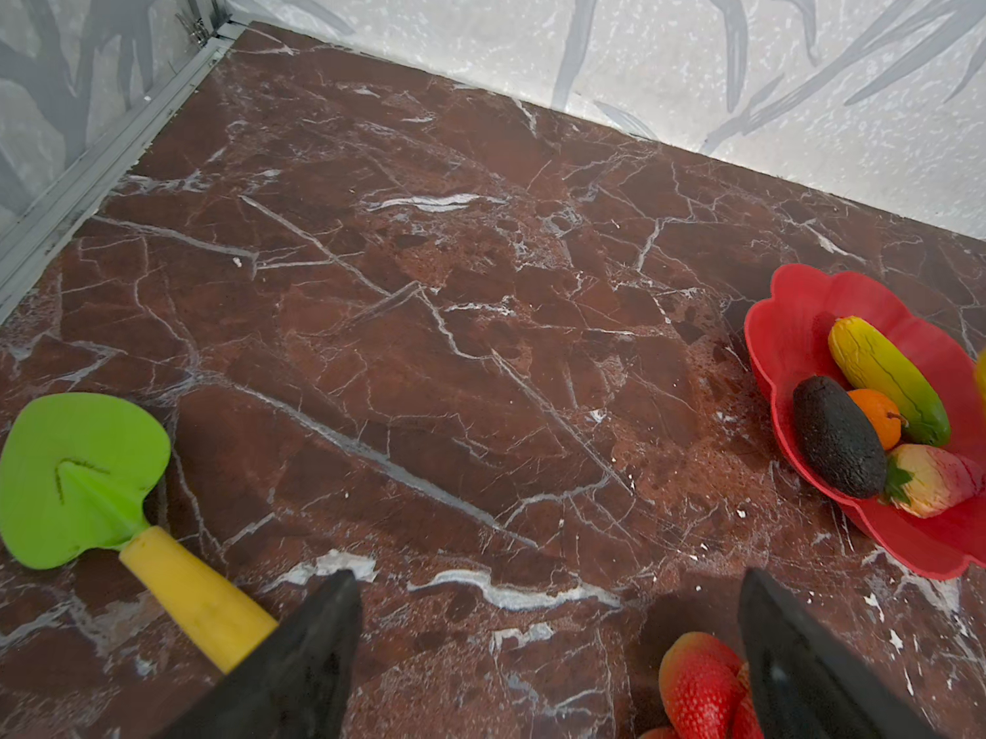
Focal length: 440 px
is the bowl at (788,319) more right than the gripper fingers
Yes or no? Yes
How far left or right of the fingertips is the green shovel at (81,477)? Tell me briefly. 22.1 cm left.
What's the remaining forward stroke to the green shovel at (81,477)? Tell me briefly. 10.3 cm along the approach axis.
For this image, determine the depth of the bowl at (788,319). Tell me briefly. Estimated at 40.8 cm.
